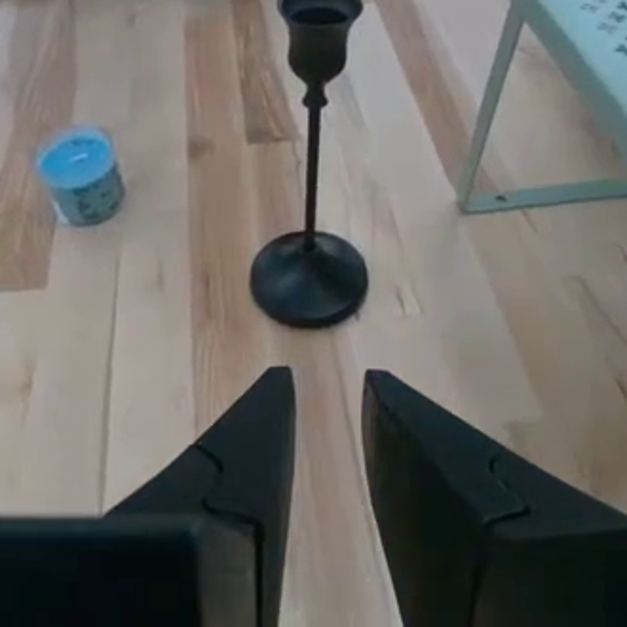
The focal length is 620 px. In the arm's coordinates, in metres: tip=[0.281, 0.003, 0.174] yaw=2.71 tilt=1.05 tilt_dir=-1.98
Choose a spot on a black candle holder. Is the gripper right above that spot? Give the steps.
Black candle holder: at (310, 266)
Where the gripper would land: (313, 625)
Offset right in the image ~ 0.005 m
Offset up in the image ~ 0.177 m
Image right, in the arm's axes = (cos(yaw), sin(yaw)) = (cos(2.71), sin(2.71)) = (-0.908, 0.418)
Image up, in the arm's axes = (-sin(yaw), cos(yaw)) = (-0.418, -0.908)
Move = offset right * image right + offset up * image up = 0.005 * (-0.908, 0.418) + 0.177 * (-0.418, -0.908) = (-0.079, -0.159) m
Goal = tip + move = (0.281, 0.003) + (-0.079, -0.159) = (0.202, -0.156) m
Length of the move = sqrt((-0.079)**2 + (-0.159)**2) = 0.178 m
Lined up (within 0.02 m)? 0.178 >= 0.02, so no
